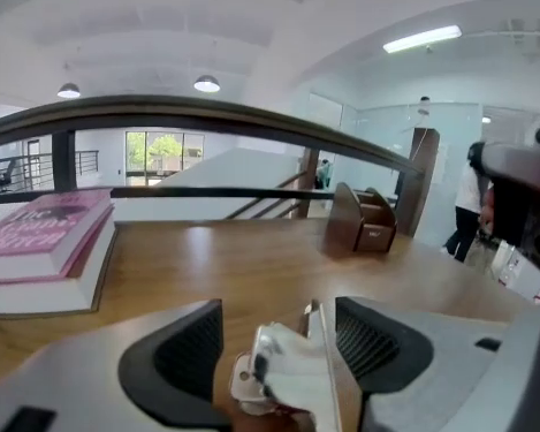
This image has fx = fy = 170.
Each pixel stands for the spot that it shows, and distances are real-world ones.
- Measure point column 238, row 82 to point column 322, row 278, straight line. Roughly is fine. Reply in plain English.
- Straight line: 6157 millimeters.
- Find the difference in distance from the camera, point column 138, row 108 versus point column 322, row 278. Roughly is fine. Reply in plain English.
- My estimate is 56 millimeters.
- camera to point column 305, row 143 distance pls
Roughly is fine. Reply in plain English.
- Depth: 515 millimeters.
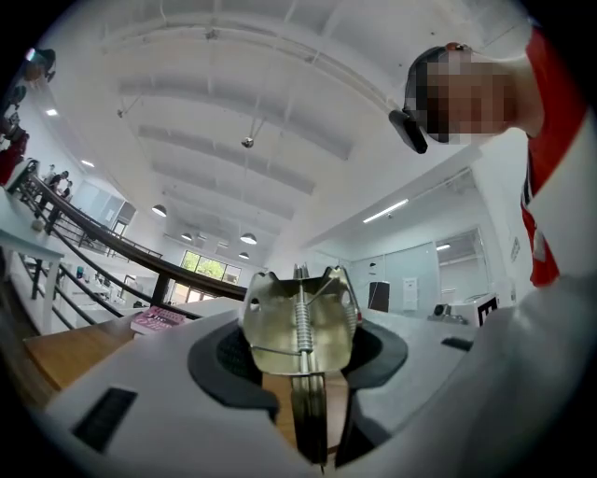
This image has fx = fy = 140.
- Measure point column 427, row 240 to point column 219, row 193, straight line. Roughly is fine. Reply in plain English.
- Straight line: 5745 millimeters.
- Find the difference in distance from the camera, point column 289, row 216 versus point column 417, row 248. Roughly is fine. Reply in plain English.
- My estimate is 2298 millimeters.
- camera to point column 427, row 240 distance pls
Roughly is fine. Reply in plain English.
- Depth: 2354 millimeters.
